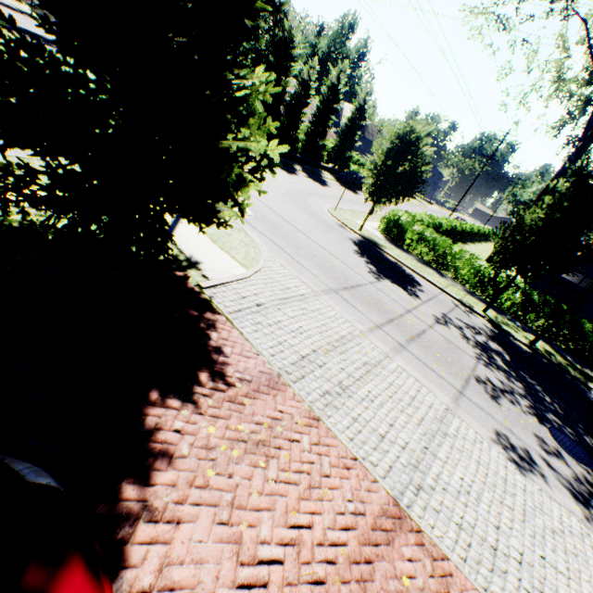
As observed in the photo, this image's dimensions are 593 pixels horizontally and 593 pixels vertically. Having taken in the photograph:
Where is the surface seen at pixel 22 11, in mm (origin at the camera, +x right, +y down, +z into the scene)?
(-44527, -46335, 48219)

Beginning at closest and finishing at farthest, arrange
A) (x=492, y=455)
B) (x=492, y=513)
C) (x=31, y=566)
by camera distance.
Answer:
1. (x=31, y=566)
2. (x=492, y=513)
3. (x=492, y=455)

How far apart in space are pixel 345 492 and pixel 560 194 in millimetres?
14876

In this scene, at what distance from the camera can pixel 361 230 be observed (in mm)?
18578

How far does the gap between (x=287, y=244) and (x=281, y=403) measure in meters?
7.53

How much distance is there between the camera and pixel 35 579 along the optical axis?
1566 mm

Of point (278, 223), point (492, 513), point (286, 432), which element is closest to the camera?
point (286, 432)

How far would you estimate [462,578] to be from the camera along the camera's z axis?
3.98 m

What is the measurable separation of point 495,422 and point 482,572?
3.95 m

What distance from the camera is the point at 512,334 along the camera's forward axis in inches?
540

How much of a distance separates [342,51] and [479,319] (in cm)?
8625

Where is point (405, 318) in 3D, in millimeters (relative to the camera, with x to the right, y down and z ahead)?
(3789, 758, 10320)

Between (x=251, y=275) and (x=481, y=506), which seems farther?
(x=251, y=275)

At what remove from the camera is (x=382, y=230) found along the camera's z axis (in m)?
19.8

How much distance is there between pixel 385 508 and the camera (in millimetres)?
4309

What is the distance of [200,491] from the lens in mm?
3227

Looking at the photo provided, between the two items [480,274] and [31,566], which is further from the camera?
[480,274]

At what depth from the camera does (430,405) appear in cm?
674

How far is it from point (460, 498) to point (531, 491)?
2.09 meters

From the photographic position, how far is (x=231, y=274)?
7.77 m

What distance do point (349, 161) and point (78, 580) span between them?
145 ft

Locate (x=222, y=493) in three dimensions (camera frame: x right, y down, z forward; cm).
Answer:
(-83, 221, 333)

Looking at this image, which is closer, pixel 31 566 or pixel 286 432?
pixel 31 566
